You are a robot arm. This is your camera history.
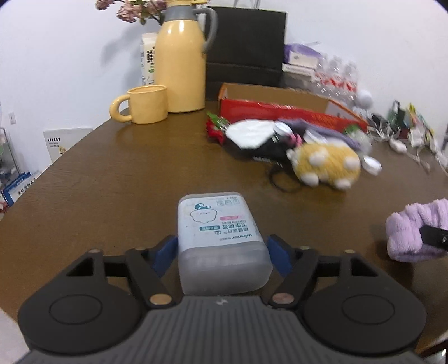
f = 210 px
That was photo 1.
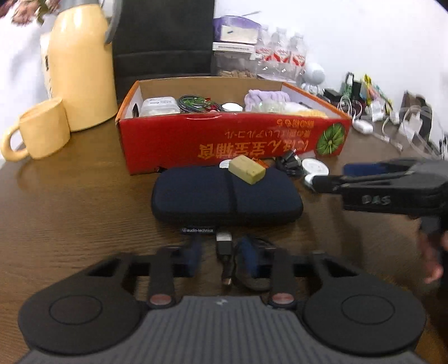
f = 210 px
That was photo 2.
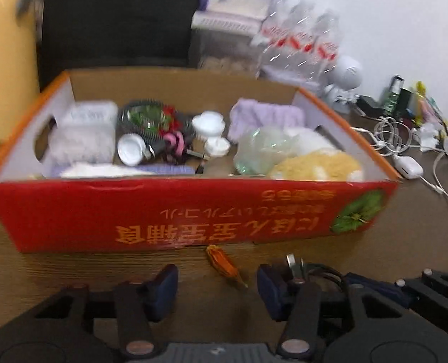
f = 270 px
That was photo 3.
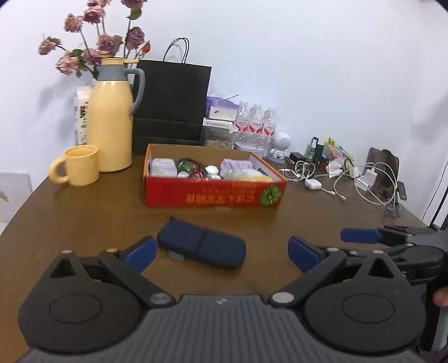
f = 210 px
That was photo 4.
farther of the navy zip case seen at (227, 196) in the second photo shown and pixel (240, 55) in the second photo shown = pixel (240, 55) in the second photo shown
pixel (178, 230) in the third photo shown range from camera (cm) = 17.0
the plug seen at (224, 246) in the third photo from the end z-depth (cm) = 16.1
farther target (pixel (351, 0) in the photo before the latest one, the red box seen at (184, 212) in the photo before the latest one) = pixel (351, 0) in the photo before the latest one
